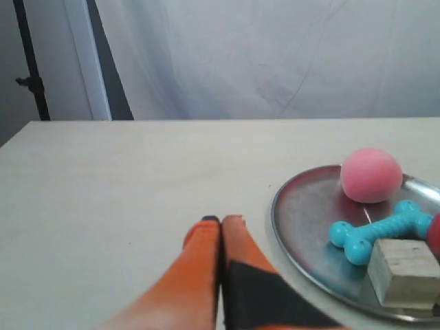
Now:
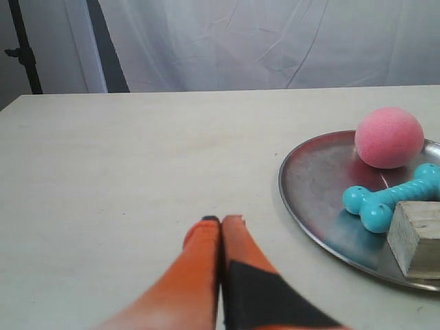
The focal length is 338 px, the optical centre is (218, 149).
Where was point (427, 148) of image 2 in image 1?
[408, 183]
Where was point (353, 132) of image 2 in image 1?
[340, 168]
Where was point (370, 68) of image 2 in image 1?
[360, 99]
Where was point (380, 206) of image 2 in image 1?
[361, 241]
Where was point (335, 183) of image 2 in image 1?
[323, 216]
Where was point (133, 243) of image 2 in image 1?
[139, 272]
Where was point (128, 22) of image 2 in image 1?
[133, 54]
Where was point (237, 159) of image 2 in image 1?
[234, 190]
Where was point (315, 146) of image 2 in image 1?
[306, 179]
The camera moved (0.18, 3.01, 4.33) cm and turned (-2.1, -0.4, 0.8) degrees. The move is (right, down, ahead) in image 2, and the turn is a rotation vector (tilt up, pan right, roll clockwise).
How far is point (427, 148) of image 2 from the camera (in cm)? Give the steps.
Match in image 1: (408, 183)
Lens distortion: small
With the camera's turn undone = (408, 183) rotated by (2.1, 0.4, -0.8) degrees = (411, 168)
Disparity in y = 168 - 148 = 20 px
Pixels from centre = 168 - 149 = 19 px
Depth = (focal length * move down - pixels from centre * move ahead) / disparity = (338 * 3.01 - 19 * 4.33) / 20 = (1017.38 - 82.27) / 20 = 935.11 / 20 = 46.8 cm
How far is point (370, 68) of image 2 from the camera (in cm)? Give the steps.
Match in image 1: (360, 99)
Lens distortion: small
With the camera's turn undone = (360, 99) rotated by (2.1, 0.4, -0.8) degrees = (363, 84)
Disparity in y = 84 - 68 = 16 px
Pixels from centre = 84 - 149 = -65 px
Depth = (focal length * move down - pixels from centre * move ahead) / disparity = (338 * 3.01 - (-65) * 4.33) / 16 = (1017.38 - (-281.45)) / 16 = 1298.83 / 16 = 81.2 cm
